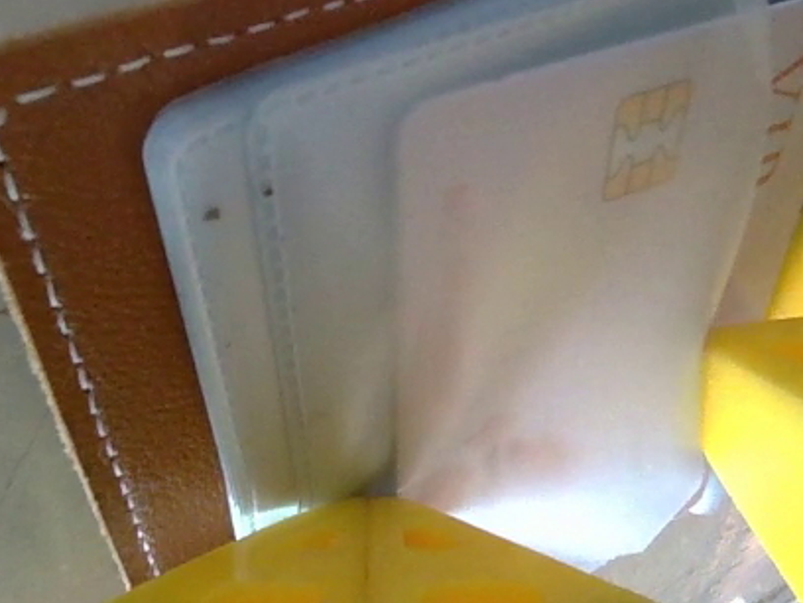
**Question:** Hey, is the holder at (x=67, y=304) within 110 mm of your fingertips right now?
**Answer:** yep

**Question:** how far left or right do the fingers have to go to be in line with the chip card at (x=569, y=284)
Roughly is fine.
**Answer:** right 0.02 m

